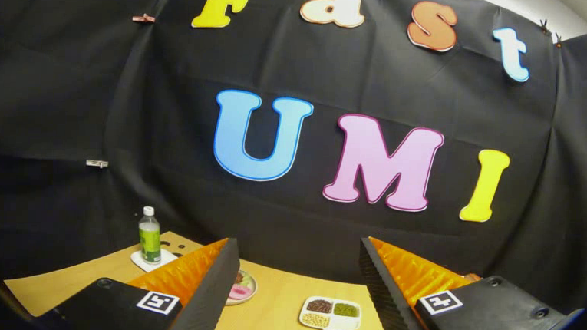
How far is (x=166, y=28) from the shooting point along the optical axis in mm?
862

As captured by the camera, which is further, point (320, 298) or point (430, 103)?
point (430, 103)

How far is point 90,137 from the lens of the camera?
0.81 metres

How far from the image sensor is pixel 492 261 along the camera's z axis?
0.74m

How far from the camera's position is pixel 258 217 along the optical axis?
0.87 m

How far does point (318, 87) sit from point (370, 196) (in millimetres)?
449

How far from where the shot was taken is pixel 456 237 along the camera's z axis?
762 millimetres

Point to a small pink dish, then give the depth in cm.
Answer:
(242,288), 64.3 cm

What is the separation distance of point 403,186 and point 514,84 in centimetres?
67.0

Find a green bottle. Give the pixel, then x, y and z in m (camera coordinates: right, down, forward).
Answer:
[150,235], at (-0.410, 0.245, 0.618)

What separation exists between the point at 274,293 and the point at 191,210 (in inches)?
18.93

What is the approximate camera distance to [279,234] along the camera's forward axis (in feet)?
2.83

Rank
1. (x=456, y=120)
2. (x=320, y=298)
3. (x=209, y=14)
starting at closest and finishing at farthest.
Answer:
(x=320, y=298) → (x=456, y=120) → (x=209, y=14)

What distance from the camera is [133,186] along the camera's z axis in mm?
950

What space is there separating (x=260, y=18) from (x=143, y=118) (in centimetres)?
67.7

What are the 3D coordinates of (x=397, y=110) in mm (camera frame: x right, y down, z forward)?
(336, -196, 749)

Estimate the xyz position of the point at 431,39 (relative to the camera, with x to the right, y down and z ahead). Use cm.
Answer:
(49.7, -50.5, 69.5)

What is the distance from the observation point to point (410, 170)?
0.76 m

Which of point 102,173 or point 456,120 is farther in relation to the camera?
point 102,173

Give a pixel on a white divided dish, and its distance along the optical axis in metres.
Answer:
[330,314], 0.569 metres
